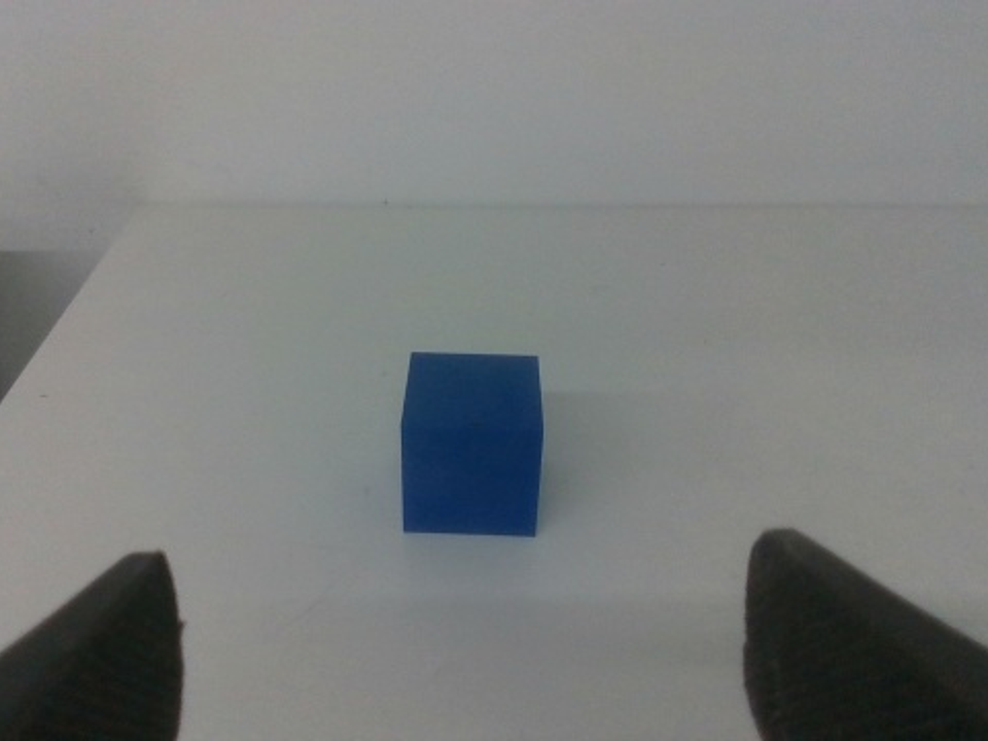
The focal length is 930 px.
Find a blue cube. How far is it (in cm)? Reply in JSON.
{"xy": [470, 429], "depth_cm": 32.4}
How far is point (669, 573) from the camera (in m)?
0.337
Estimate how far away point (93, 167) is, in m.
0.620
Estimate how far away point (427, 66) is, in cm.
58.2
